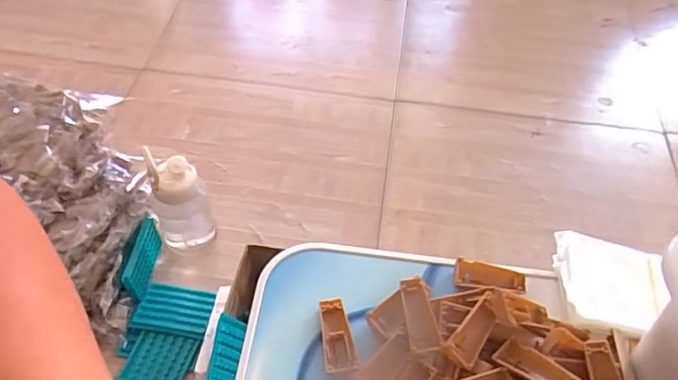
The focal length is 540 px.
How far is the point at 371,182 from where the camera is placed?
109.5cm

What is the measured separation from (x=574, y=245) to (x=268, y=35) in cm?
114.3

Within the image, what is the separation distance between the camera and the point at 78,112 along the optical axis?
800 mm

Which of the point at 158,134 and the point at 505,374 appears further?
the point at 158,134

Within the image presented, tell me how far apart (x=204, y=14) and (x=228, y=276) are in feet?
2.534

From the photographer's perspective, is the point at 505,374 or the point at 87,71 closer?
the point at 505,374

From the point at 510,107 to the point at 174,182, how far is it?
0.759 metres

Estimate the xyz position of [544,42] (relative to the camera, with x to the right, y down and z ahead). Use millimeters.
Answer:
(498, -357, 1317)

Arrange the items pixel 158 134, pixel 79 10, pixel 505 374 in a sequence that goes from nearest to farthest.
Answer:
pixel 505 374, pixel 158 134, pixel 79 10

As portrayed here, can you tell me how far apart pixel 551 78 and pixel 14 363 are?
1.246 m

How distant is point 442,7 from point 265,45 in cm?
49.3

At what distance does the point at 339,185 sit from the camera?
3.551 feet

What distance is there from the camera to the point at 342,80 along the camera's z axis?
1260 millimetres

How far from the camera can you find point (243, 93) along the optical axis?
1.235 m

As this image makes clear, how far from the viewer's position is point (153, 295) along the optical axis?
3.050 feet

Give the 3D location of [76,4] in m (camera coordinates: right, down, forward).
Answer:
(-0.711, -0.503, 1.472)

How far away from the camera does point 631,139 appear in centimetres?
118.7

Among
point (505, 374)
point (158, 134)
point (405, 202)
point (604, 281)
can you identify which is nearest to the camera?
point (505, 374)

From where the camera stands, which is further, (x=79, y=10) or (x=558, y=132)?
(x=79, y=10)

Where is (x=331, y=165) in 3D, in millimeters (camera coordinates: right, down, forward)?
(-17, -51, 1125)

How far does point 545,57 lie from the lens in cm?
128.3

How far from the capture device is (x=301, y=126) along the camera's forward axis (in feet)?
3.873

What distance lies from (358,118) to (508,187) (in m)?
0.352
